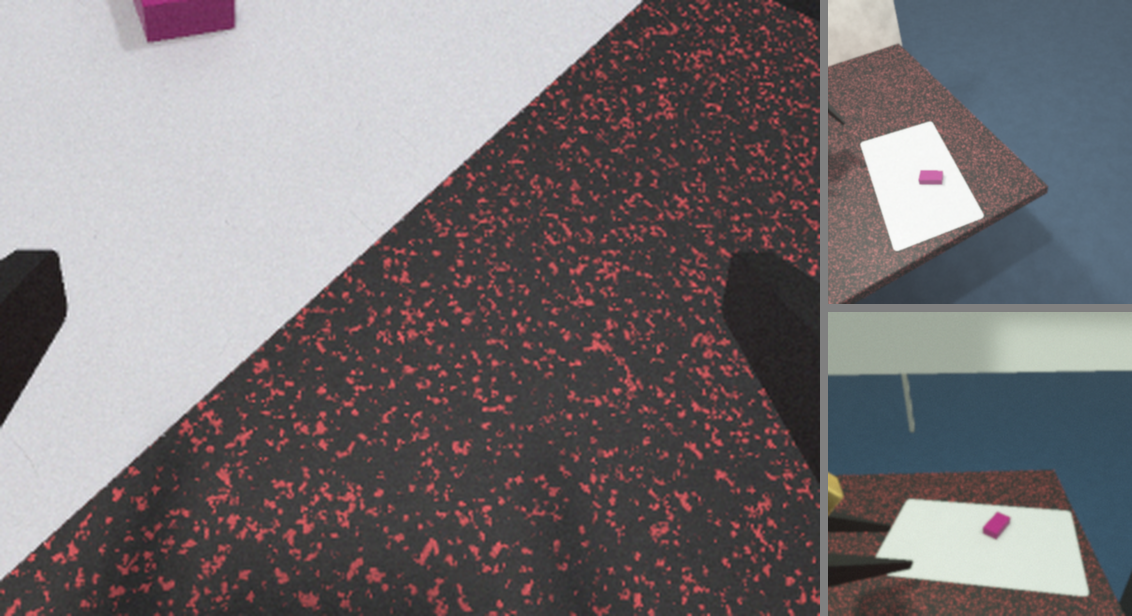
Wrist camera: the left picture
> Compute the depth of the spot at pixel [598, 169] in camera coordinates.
11.7 inches
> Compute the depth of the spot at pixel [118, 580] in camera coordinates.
8.3 inches
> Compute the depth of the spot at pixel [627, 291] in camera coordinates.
10.8 inches
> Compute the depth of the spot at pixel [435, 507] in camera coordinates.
9.1 inches
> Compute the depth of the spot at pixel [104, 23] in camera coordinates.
11.5 inches
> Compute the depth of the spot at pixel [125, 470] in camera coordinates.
8.7 inches
